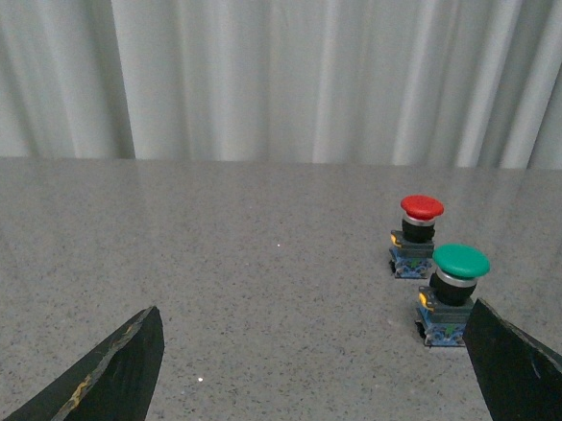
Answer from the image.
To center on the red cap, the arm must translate right.
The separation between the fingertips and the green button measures 20.3cm.
